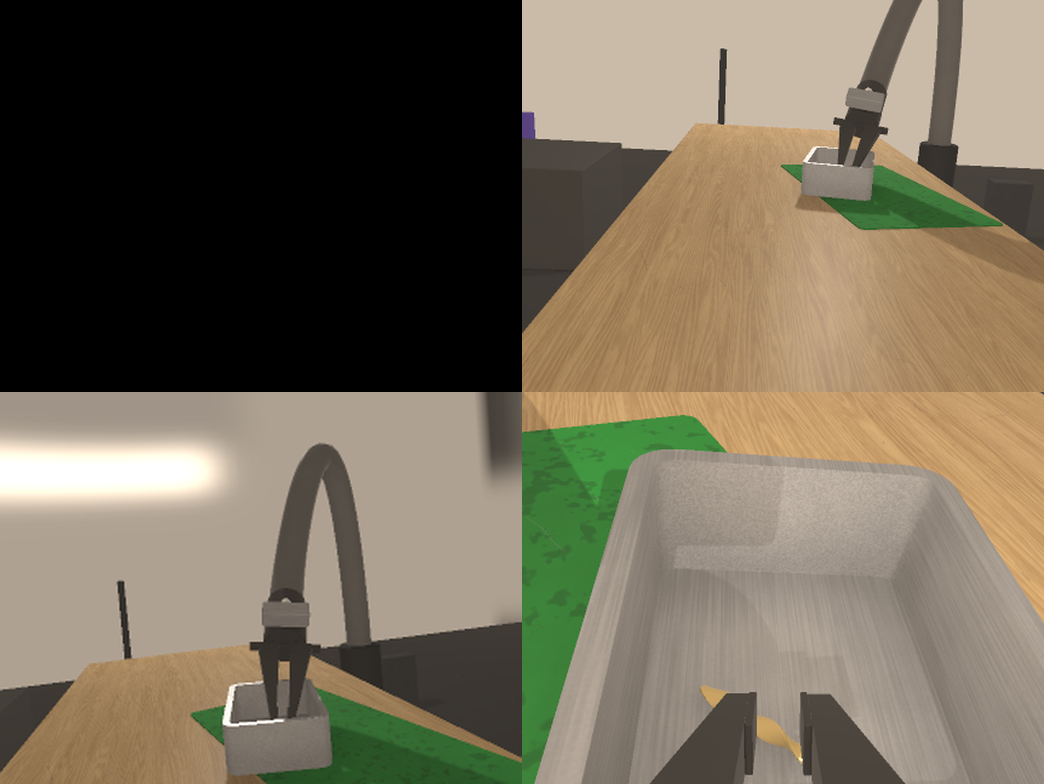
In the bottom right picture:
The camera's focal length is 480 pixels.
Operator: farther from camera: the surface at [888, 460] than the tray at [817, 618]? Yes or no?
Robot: Yes.
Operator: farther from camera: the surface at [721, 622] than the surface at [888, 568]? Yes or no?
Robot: No.
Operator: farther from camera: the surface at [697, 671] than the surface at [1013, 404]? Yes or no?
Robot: No.
